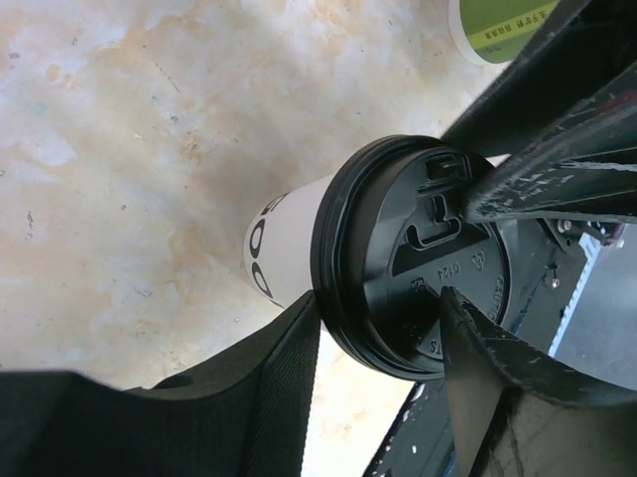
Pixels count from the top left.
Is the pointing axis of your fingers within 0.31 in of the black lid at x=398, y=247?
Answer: No.
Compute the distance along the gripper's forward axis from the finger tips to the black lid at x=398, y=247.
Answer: About 0.8 cm, forward only.
